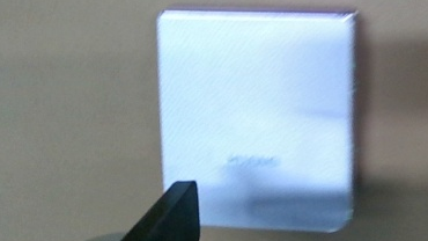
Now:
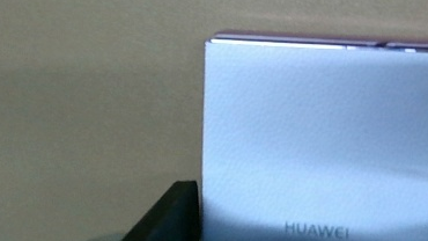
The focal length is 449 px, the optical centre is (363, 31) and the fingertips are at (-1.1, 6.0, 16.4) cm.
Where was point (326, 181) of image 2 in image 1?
[260, 125]
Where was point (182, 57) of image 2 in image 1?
[140, 31]
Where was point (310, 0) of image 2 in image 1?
out of view
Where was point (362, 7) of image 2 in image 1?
out of view
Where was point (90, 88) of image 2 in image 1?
[64, 64]
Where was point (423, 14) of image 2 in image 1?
out of view
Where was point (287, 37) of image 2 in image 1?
[224, 8]
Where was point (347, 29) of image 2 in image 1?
[275, 1]
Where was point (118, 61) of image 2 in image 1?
[87, 39]
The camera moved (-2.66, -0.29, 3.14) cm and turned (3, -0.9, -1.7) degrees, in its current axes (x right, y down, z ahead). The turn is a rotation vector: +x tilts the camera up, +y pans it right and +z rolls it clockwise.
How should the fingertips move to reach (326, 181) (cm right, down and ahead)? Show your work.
In image 1: (260, 125)
Lens distortion: small
With the camera's turn undone = (260, 125) rotated by (-3, 0.9, 1.7) degrees = (263, 146)
Shift in x = 263 - 326 = -63 px
Pixels from centre = 263 - 363 = -100 px
Depth = (focal length * move right - pixels from centre * move ahead) / shift = (449 * (-2.66) - (-100) * 3.14) / (-63) = (-1194.34 - (-314)) / (-63) = -880.34 / (-63) = 14.0 cm
Right of the camera = (x - centre x) * depth / focal length = (326 - 363) * 14.0 / 449 = -1.2 cm
Down from the camera = (y - centre y) * depth / focal length = (181 - 31) * 14.0 / 449 = 4.7 cm
Offset = (right, down, depth) - fingertips = (-1.2, 4.7, 14.0) - (-1.1, 6.0, 16.4) = (-0.1, -1.3, -2.4) cm
Would closing now pinch that exact spot? maybe
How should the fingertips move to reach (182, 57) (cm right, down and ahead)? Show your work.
In image 1: (140, 31)
Lens distortion: small
With the camera's turn undone = (140, 31) rotated by (-3, 0.9, 1.7) degrees = (148, 48)
Shift in x = 148 - 182 = -34 px
Pixels from centre = 148 - 363 = -215 px
Depth = (focal length * move right - pixels from centre * move ahead) / shift = (449 * (-2.66) - (-215) * 3.14) / (-34) = (-1194.34 - (-675.1)) / (-34) = -519.24 / (-34) = 15.3 cm
Right of the camera = (x - centre x) * depth / focal length = (182 - 363) * 15.3 / 449 = -6.2 cm
Down from the camera = (y - centre y) * depth / focal length = (57 - 31) * 15.3 / 449 = 0.9 cm
Offset = (right, down, depth) - fingertips = (-6.2, 0.9, 15.3) - (-1.1, 6.0, 16.4) = (-5.1, -5.1, -1.1) cm
Would closing now pinch that exact spot? no
